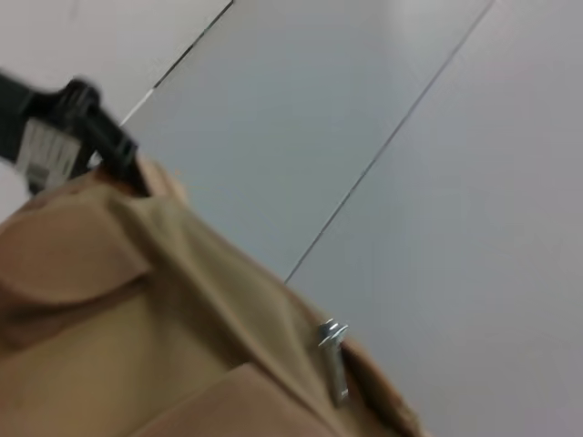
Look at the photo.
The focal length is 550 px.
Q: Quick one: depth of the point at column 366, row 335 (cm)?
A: The point at column 366, row 335 has a depth from the camera of 59.1 centimetres.
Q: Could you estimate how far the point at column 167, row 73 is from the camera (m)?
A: In camera coordinates, the point at column 167, row 73 has a depth of 0.954 metres.
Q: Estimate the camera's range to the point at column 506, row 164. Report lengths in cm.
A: From the viewpoint of this photo, the point at column 506, row 164 is 63.8 centimetres away.
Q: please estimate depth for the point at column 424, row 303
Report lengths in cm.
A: Measured from the camera, the point at column 424, row 303 is 58.8 centimetres away.
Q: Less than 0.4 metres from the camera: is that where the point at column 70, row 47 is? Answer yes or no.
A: no
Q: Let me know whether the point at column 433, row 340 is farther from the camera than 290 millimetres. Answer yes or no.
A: yes
